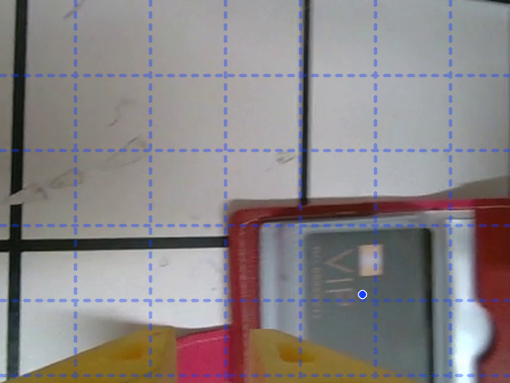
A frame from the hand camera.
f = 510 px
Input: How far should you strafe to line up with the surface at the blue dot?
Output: 5.5 cm right
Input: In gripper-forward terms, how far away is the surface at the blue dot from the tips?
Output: 7.5 cm
